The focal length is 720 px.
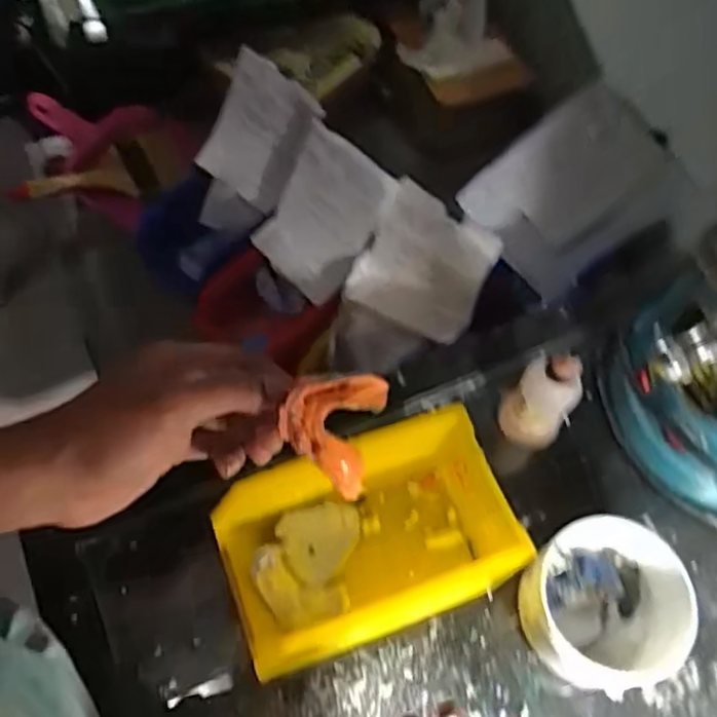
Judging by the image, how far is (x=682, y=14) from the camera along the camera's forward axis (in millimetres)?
598

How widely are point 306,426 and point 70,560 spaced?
0.717 ft

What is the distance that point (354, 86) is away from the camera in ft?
2.687

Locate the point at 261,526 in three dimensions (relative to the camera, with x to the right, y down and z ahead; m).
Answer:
(-0.066, 0.114, 0.486)

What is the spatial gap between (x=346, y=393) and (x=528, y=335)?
0.246 m

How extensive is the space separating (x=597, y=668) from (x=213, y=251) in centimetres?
54.1

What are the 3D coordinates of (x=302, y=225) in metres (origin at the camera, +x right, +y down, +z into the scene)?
(-0.054, -0.129, 0.693)

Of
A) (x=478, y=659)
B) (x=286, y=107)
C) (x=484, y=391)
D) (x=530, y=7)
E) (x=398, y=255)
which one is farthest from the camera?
(x=530, y=7)

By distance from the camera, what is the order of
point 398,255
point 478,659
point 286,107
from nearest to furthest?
1. point 478,659
2. point 398,255
3. point 286,107

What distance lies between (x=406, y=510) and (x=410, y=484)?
0.018 metres

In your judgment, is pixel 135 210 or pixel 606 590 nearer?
pixel 606 590

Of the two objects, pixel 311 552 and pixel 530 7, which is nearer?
pixel 311 552

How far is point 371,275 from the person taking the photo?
2.153 ft

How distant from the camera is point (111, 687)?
43.8cm

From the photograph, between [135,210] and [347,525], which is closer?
[347,525]

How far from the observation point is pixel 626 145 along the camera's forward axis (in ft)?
2.232

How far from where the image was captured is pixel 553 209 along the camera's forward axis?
0.717 metres

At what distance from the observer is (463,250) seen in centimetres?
61.4

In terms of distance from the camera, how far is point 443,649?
463 mm

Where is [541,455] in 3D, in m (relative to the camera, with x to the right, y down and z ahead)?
(0.143, 0.075, 0.556)

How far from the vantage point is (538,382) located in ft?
1.555

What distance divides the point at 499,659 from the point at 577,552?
0.293 ft
